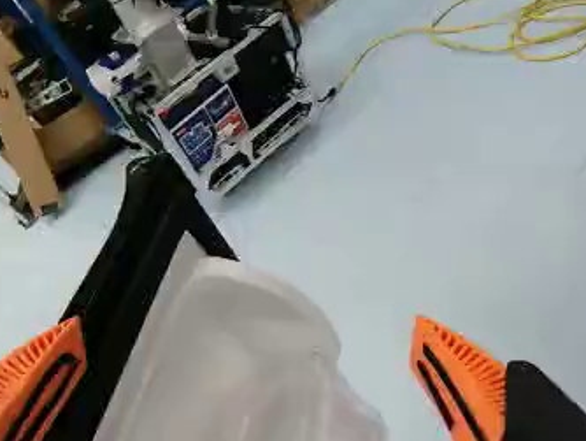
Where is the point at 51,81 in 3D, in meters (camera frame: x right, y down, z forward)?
(-1.137, -0.655, 1.873)

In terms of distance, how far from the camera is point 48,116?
188.8 cm

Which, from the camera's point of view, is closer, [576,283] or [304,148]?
[576,283]

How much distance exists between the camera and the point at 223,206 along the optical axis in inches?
59.32

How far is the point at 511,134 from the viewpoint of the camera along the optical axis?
1.30m

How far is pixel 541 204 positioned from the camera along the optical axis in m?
1.11

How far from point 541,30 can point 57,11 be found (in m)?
2.89

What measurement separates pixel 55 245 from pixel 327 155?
1.22m

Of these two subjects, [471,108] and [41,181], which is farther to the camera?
[41,181]

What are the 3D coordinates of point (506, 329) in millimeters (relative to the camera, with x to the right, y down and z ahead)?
(431, 224, 896)

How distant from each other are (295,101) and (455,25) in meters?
0.78

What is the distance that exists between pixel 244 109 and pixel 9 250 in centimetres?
133.5

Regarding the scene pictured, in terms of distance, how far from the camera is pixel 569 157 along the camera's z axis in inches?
46.77

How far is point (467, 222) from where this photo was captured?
114.2cm

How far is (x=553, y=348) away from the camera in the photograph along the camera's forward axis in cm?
84.3

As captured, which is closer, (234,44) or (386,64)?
(234,44)

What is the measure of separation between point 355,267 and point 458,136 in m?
0.56

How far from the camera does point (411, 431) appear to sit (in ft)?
2.63

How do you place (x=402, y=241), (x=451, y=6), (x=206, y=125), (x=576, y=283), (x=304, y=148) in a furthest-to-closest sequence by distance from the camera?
1. (x=451, y=6)
2. (x=304, y=148)
3. (x=206, y=125)
4. (x=402, y=241)
5. (x=576, y=283)

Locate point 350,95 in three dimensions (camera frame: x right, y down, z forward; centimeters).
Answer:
(22.0, -49.1, 171.4)

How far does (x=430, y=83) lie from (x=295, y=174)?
1.950 feet

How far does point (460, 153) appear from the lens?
1314 millimetres

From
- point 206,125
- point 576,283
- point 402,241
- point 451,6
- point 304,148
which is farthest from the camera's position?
point 451,6
